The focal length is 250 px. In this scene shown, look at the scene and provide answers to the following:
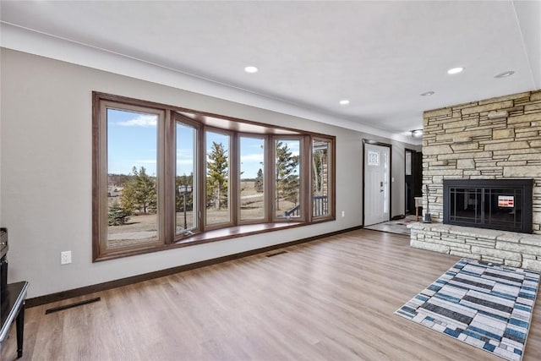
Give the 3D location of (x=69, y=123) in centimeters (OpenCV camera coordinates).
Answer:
(-201, -57, 253)

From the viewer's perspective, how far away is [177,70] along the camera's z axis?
3.10 m

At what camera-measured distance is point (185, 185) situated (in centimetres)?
365

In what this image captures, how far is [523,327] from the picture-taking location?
2.00 m

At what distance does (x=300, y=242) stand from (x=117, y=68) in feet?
12.6

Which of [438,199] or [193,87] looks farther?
[438,199]

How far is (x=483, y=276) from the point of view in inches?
122

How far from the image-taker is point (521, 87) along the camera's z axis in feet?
11.9

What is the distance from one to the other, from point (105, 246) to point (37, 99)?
1.58 meters

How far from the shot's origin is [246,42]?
8.00 ft

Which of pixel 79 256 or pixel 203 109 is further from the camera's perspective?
pixel 203 109

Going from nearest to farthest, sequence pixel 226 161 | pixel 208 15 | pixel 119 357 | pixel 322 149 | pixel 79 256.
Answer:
1. pixel 119 357
2. pixel 208 15
3. pixel 79 256
4. pixel 226 161
5. pixel 322 149

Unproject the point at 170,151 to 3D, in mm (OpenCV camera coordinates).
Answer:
(-1266, -363, 3186)

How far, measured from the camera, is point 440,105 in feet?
14.9

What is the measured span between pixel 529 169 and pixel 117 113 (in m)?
5.75

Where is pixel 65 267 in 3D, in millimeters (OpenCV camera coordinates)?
(-2033, 864, 2500)

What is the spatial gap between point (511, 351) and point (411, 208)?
22.8 ft

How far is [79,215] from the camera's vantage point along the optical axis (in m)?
2.57

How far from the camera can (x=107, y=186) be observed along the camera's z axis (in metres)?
2.80

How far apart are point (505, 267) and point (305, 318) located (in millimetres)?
3118

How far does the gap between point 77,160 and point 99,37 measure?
1211 millimetres

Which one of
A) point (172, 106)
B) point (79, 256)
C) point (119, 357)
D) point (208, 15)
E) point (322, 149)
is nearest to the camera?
point (119, 357)
